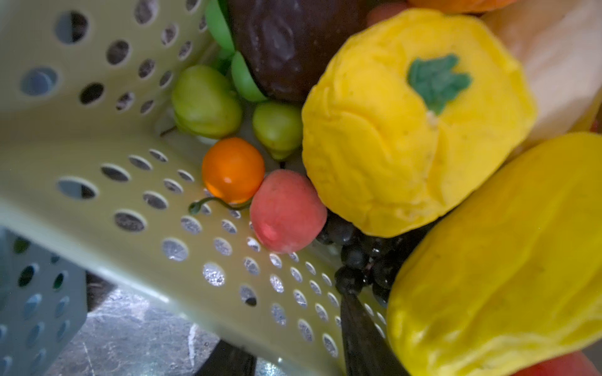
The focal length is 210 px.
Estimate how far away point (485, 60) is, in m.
0.06
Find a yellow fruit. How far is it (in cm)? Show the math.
Location: (396, 162)
Opposite edges: (342, 46), (473, 189)
Apparent size = √((473 − 342)² + (189 − 46)²) = 194 px
Actual size ≈ 5.6 cm
Distance from the camera = focal length × actual size / apparent size = 210 × 5.6 / 194 = 6.1 cm
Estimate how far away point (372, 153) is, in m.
0.06
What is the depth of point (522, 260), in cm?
6.6
